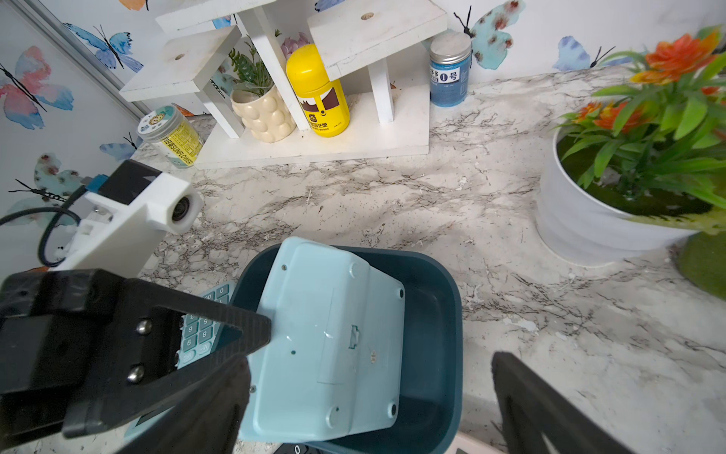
From this vantage point, how far off is the surface at column 107, row 119? Roughly is fine. Write numbers in words.
sixty-two centimetres
For this image, determine the depth of the surface at column 392, row 146. Roughly is fine. Write numbers in words.
forty-one centimetres
From where the camera stands, is the surface at column 304, row 194 or the surface at column 560, row 213 closer?
the surface at column 560, row 213
Compute the depth of the surface at column 660, row 282 in camera coordinates. Roughly is fine. Write numbers in words.
twenty-six centimetres
Between the surface at column 89, row 121 and the surface at column 201, row 396, what's closest to the camera?
the surface at column 201, row 396
